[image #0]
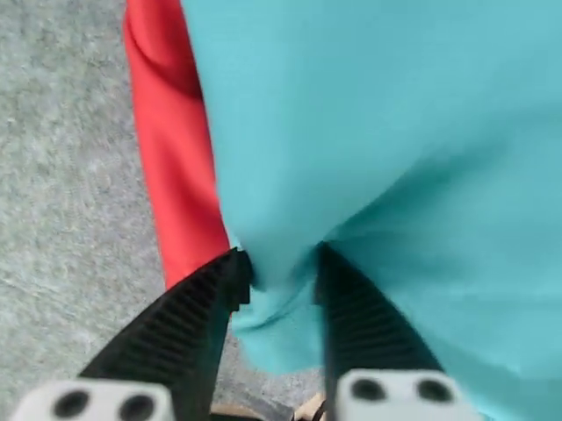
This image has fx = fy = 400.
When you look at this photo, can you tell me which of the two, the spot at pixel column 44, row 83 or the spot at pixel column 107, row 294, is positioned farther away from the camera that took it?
The spot at pixel column 107, row 294.
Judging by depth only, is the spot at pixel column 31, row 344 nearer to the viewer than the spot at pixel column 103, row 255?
No.
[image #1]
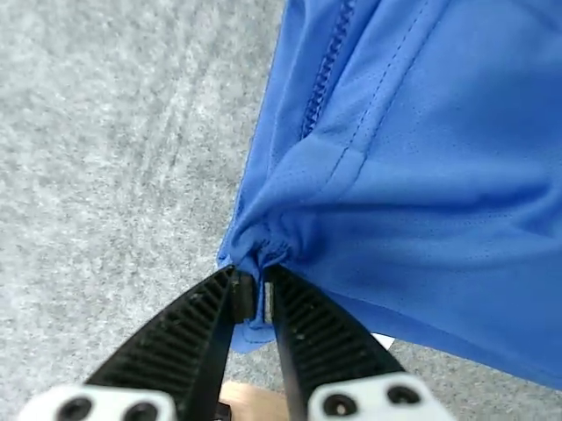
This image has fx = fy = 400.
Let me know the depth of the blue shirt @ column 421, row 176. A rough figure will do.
Roughly 131 mm.
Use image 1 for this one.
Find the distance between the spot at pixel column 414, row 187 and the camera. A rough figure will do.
Roughly 132 mm.
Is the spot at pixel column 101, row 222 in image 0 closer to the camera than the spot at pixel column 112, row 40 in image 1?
No.
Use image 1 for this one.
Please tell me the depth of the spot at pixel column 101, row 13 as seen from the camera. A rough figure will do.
Roughly 130 mm.
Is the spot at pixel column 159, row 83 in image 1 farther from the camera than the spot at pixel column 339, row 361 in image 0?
Yes.
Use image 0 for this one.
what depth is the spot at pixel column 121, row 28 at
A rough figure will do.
Roughly 133 mm.
